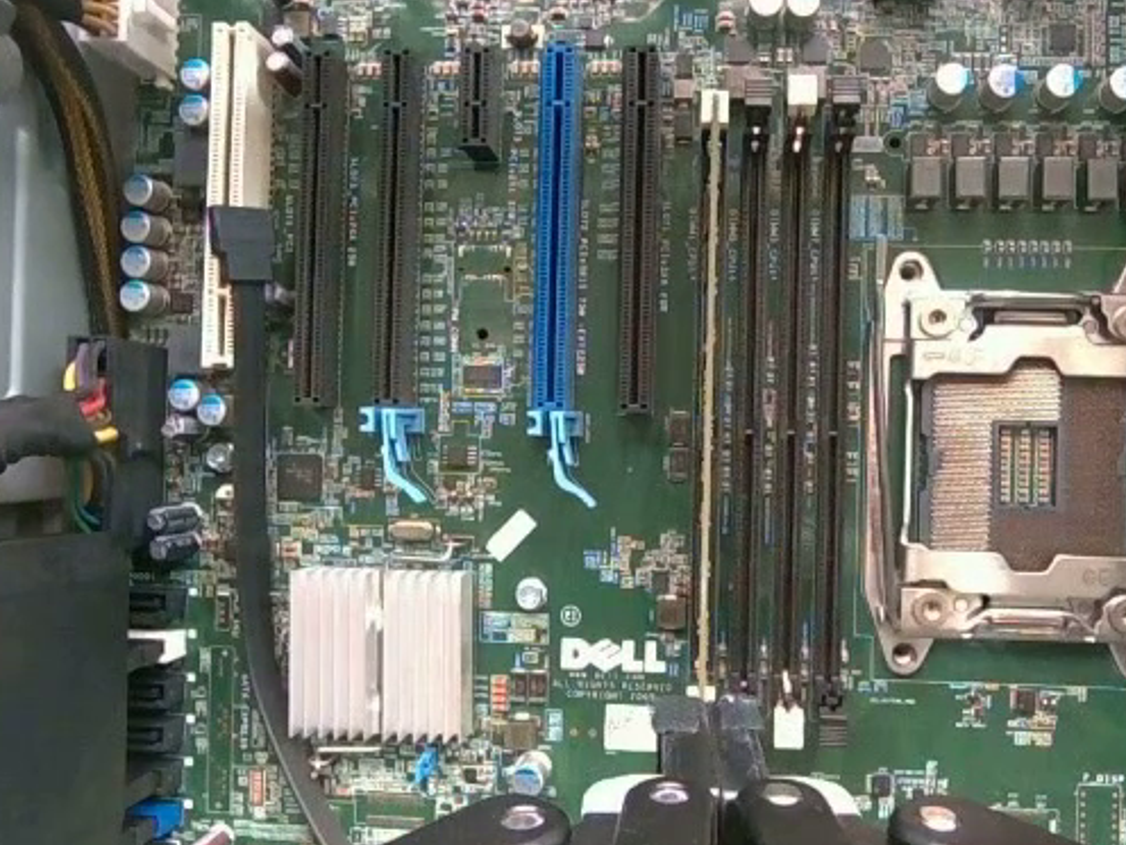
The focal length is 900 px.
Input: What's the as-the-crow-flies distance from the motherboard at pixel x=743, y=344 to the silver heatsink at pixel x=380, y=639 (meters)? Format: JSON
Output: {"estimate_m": 0.115}
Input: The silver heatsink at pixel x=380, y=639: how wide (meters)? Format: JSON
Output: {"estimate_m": 0.045}
